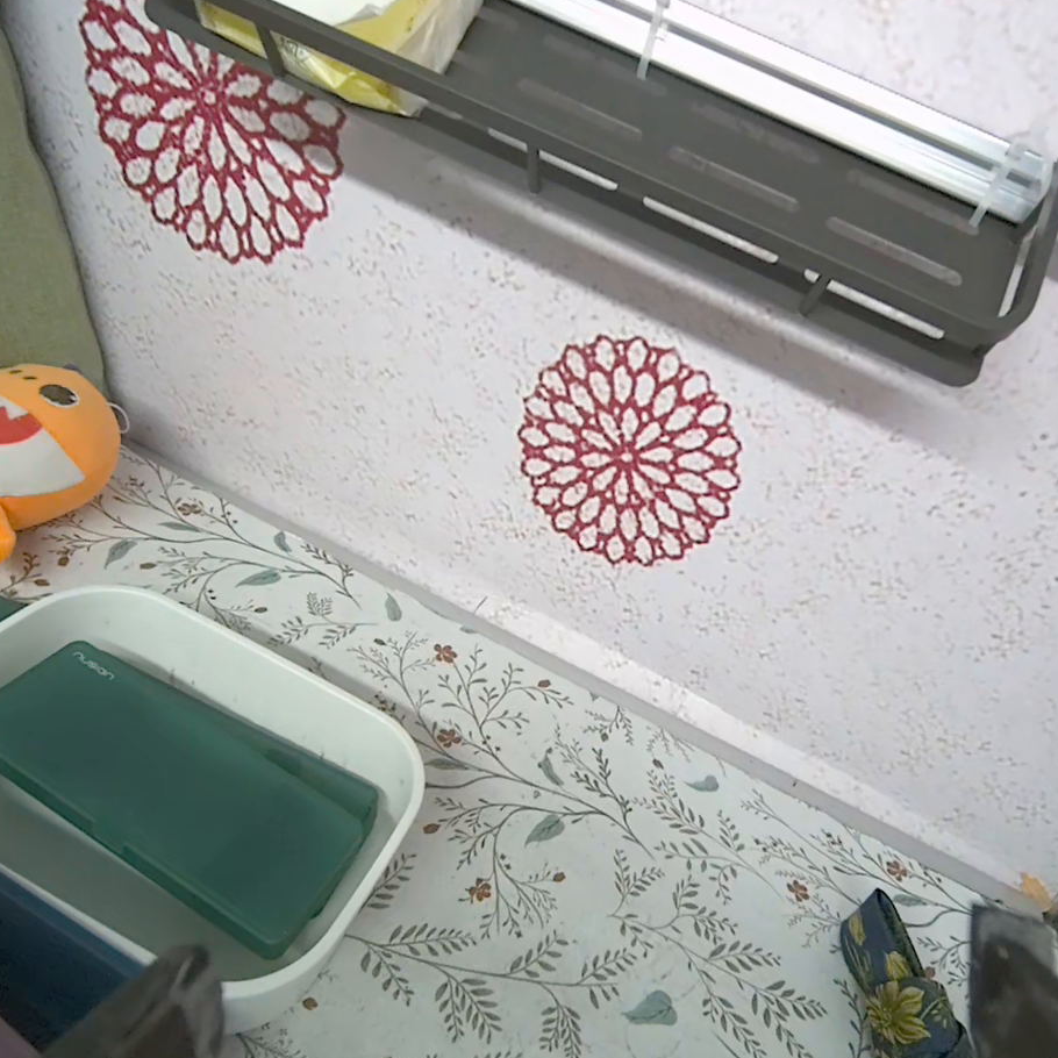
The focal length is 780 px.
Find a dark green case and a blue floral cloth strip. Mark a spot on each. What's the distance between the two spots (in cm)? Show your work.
Dark green case: pixel (198, 793), depth ≈ 40.4 cm
Blue floral cloth strip: pixel (926, 1055), depth ≈ 42.7 cm
Gap in the image plane ≈ 41.3 cm
Depth gap = 42.7 - 40.4 = 2.3 cm
Total distance = sqrt(gap in the image plane^2 + depth gap^2) = sqrt(41.3^2 + 2.3^2) = 41.4 cm
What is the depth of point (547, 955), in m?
0.448
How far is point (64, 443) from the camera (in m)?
0.535
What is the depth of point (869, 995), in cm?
47.1
